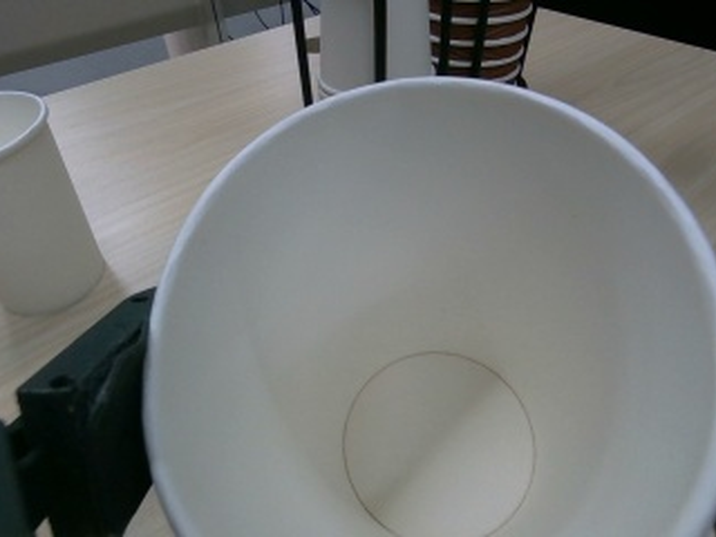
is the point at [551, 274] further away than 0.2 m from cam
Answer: No
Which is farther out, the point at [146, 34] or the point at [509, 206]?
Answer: point at [146, 34]
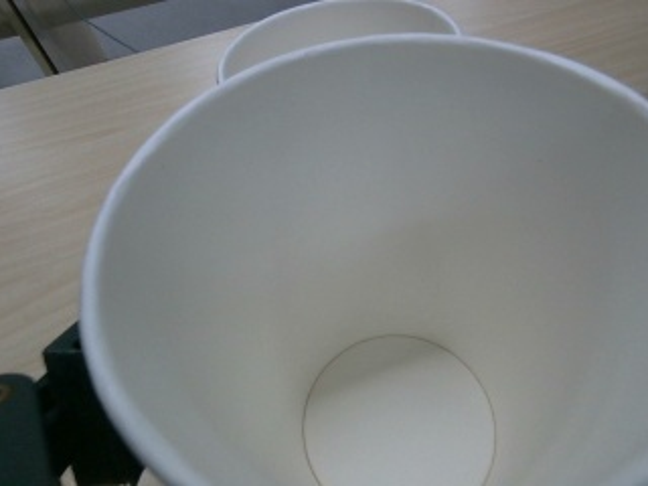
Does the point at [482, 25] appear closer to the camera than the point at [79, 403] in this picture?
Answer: No
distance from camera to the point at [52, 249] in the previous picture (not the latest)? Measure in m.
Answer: 0.233
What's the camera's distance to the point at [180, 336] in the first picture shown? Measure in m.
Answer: 0.076
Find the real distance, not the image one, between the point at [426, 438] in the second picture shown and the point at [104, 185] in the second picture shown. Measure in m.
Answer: 0.218
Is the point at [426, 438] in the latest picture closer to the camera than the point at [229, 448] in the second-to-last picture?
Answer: No
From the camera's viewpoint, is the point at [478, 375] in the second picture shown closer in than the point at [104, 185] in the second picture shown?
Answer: Yes
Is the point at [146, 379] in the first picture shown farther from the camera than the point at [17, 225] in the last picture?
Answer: No
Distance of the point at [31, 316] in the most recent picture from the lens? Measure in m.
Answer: 0.200
